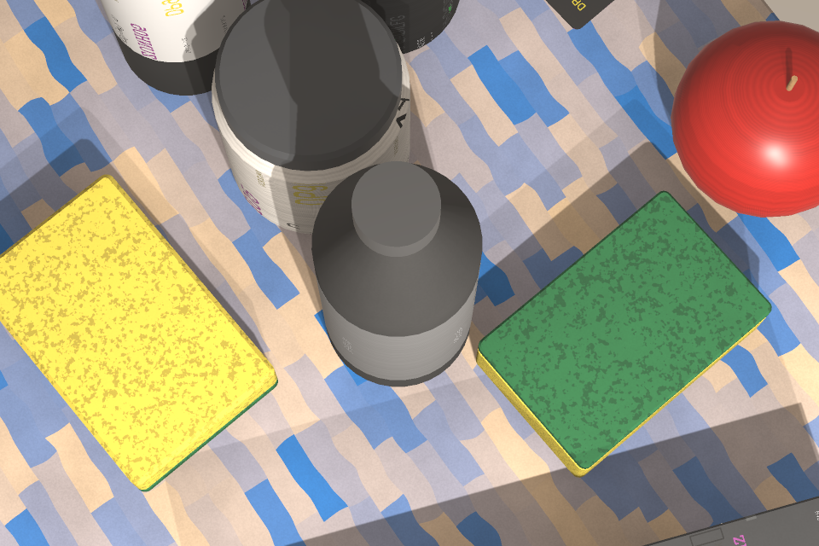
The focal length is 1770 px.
Depth-wise, of the bottle at (397, 271) and the sponge at (621, 333), the nearer is the bottle.
The distance from the camera to the jar at (308, 102) is 67.1 cm.
In camera coordinates, the spot at pixel (712, 315) has a depth of 71.8 cm.
In the real scene, the sponge at (621, 333) and the spot at pixel (668, 519) are separated by 8.1 cm, point to point.
